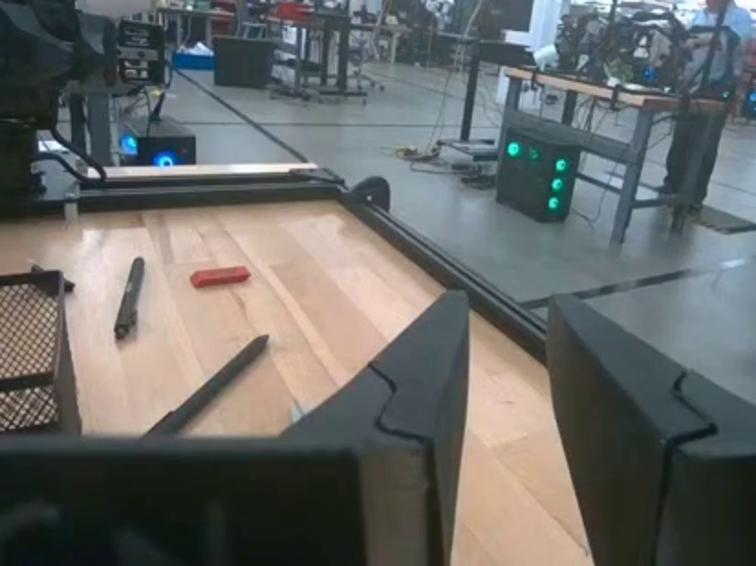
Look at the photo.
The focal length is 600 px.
axial distance tip to the black pen at (127, 317):
12.1 inches.
the black pen at (127, 317) lateral side:
Left.
